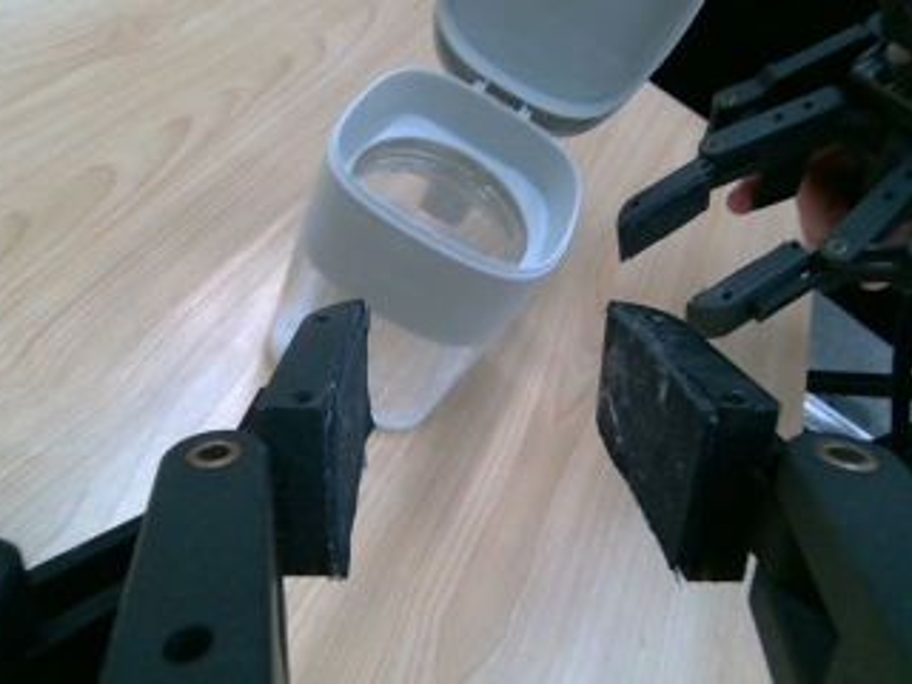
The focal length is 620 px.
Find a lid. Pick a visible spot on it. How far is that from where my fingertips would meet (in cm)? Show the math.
Where the fingertips would meet: at (479, 353), depth ≈ 11.2 cm
Lid: at (565, 55), depth ≈ 20.0 cm
Forward = object depth − fingertip depth = 20.0 − 11.2 = 8.8 cm
Right of the fingertips ≈ 3.6 cm
Down from the fingertips ≈ -9.5 cm
Distance = √(forward² + right² + down²) = √(8.8² + 3.6² + (-9.5)²) = 13.4 cm
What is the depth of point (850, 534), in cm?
5.7
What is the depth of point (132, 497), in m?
0.197
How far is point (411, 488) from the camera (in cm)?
23.3
